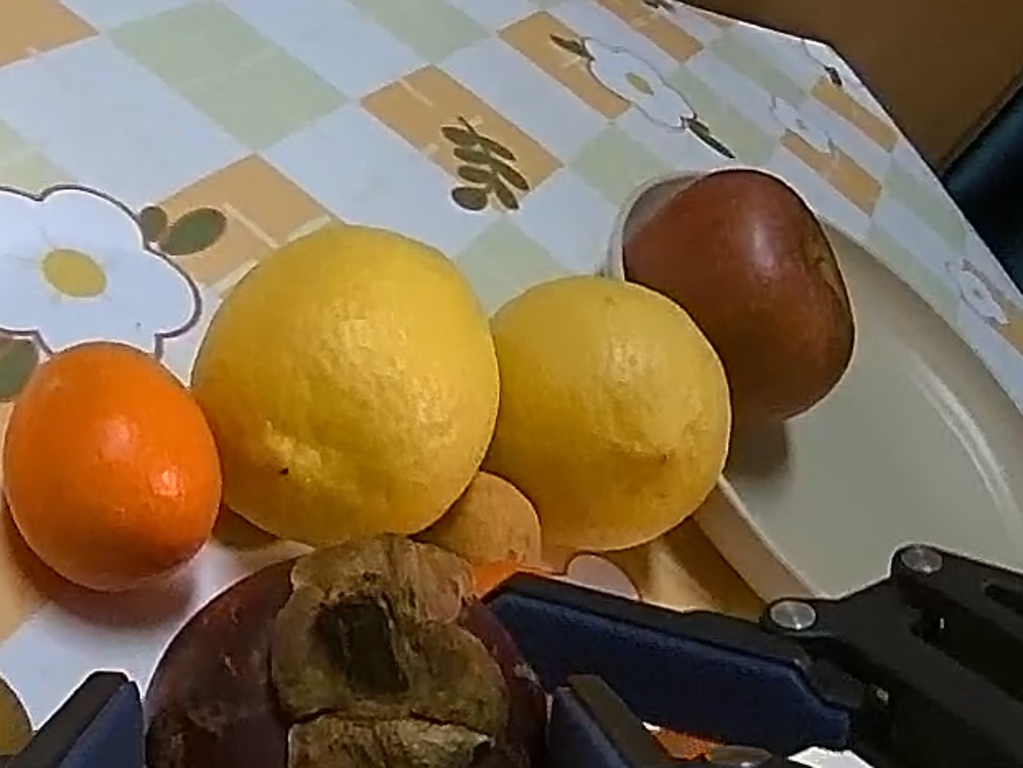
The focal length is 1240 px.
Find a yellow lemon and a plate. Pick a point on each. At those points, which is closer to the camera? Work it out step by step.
Yellow lemon: pixel (618, 409), depth ≈ 23.4 cm
Plate: pixel (921, 447), depth ≈ 38.0 cm
Depths: 23.4 < 38.0
Answer: yellow lemon
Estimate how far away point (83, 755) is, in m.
0.12
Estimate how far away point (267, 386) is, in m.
0.20
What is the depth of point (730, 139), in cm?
49.3
